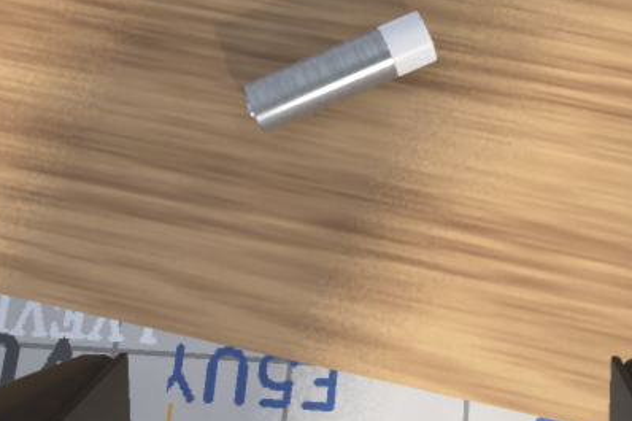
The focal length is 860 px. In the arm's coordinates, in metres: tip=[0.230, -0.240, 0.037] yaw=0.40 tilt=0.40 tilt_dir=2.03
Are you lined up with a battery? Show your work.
Battery: pixel (339, 72)
Spot straight below the gripper: (403, 389)
Error right in the picture ≈ -0.018 m
Error up in the picture ≈ 0.078 m
Picture right, in the arm's axes = (cos(yaw), sin(yaw)) = (cos(0.40), sin(0.40)) = (0.921, 0.389)
Picture up, in the arm's axes = (-sin(yaw), cos(yaw)) = (-0.389, 0.921)
Move = error right × picture right + error up × picture up = -0.018 × (0.921, 0.389) + 0.078 × (-0.389, 0.921) = (-0.047, 0.065) m
New position = tip + move = (0.230, -0.240) + (-0.047, 0.065) = (0.183, -0.175) m
Distance to move = √((-0.047)² + 0.065²) = 0.080 m
Lined up (within 0.02 m)? 0.080 ≥ 0.02, so no
